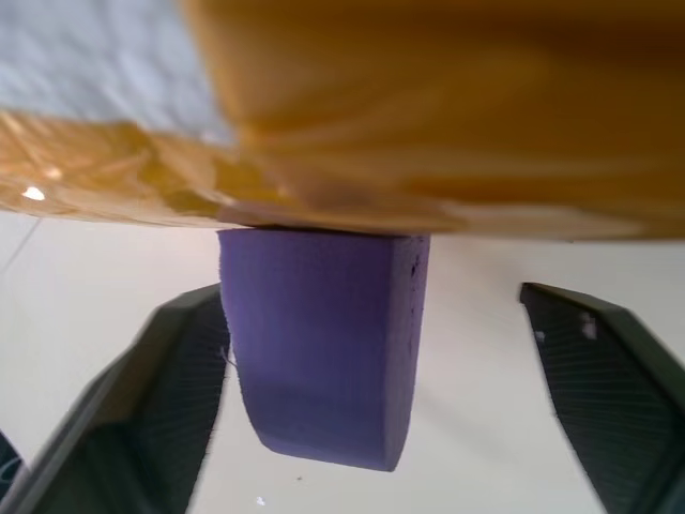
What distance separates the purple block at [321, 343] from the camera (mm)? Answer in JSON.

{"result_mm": 71}

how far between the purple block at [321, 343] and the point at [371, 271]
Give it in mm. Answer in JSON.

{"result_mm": 15}

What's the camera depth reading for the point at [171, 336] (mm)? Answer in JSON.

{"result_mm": 74}

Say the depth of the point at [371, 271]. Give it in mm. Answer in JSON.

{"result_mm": 65}

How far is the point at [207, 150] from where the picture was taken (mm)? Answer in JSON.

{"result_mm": 52}

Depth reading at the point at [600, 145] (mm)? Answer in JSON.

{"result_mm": 46}

